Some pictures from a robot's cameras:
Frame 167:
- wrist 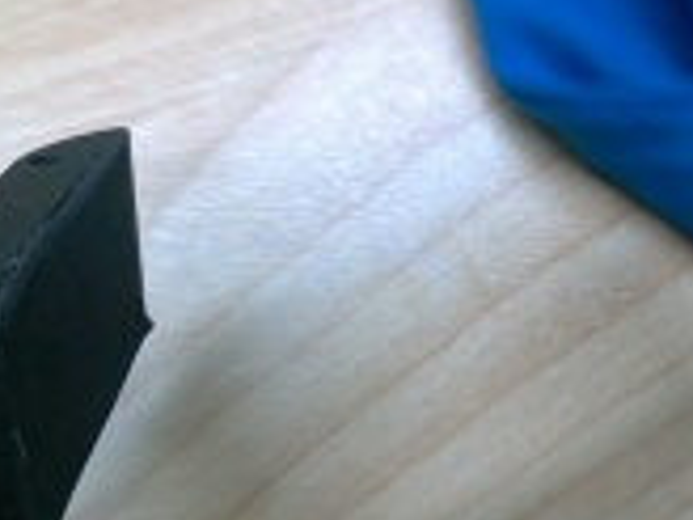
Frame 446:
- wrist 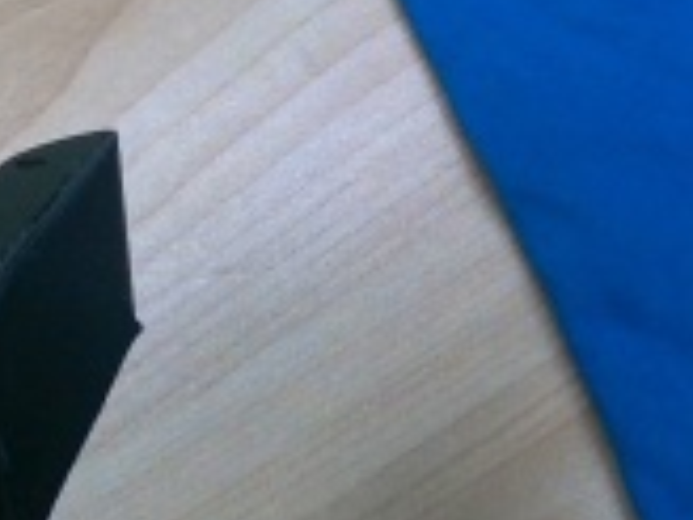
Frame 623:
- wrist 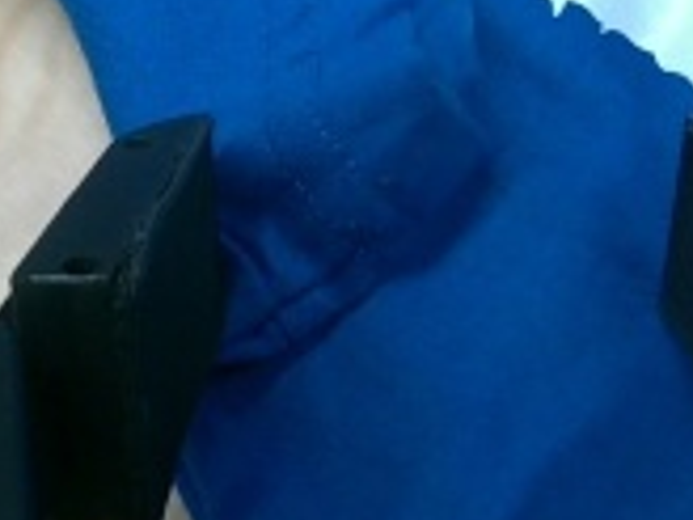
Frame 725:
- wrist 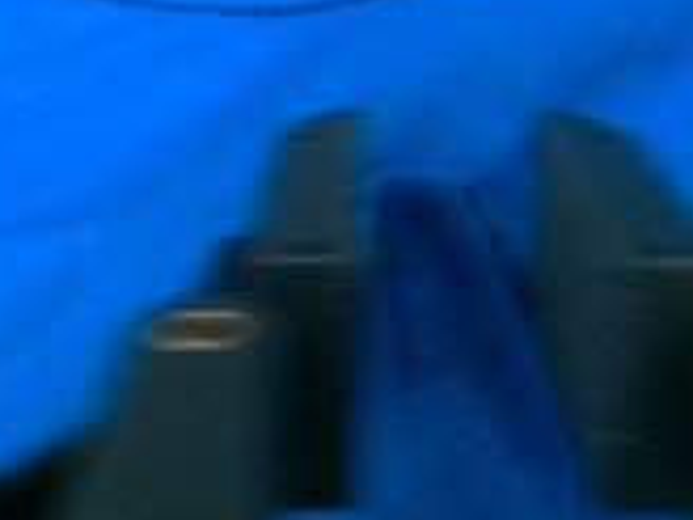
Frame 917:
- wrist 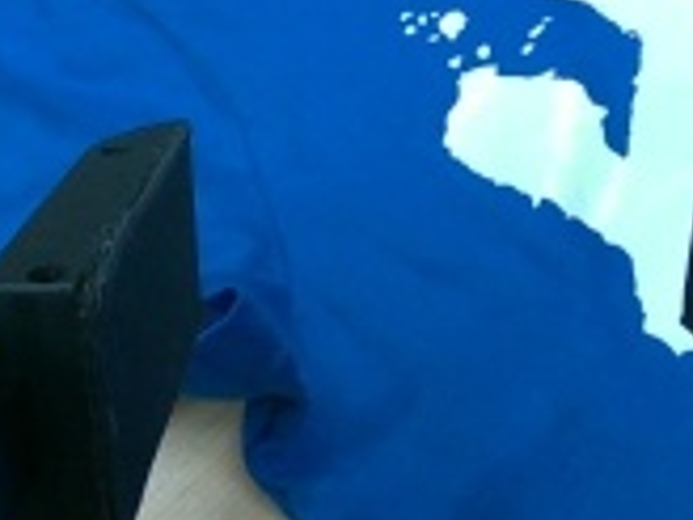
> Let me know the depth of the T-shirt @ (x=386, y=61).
Estimated at 7.9 inches.
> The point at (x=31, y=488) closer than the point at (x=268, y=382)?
Yep
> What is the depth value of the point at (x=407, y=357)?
6.7 inches from the camera.
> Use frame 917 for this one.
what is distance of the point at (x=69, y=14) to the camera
It's about 8.2 inches away.
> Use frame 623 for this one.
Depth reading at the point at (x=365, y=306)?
About 3.9 inches from the camera.
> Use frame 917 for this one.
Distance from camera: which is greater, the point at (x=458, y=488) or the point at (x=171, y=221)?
It would be the point at (x=458, y=488).
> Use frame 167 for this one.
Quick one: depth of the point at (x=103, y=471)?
Roughly 4.3 inches.
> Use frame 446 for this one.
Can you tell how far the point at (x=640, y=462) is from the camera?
Depth: 5.6 inches.
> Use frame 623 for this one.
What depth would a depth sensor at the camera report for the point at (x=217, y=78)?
The camera is 4.1 inches from the point at (x=217, y=78).
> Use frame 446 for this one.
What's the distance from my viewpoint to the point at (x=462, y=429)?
Looks like 5.8 inches.
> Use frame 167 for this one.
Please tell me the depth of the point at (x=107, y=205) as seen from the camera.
Estimated at 3.6 inches.
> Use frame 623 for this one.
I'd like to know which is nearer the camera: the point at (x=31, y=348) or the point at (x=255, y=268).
The point at (x=31, y=348).
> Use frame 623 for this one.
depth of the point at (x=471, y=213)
Looks like 4.0 inches.
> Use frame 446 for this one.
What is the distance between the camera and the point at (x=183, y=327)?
About 6.1 inches from the camera.
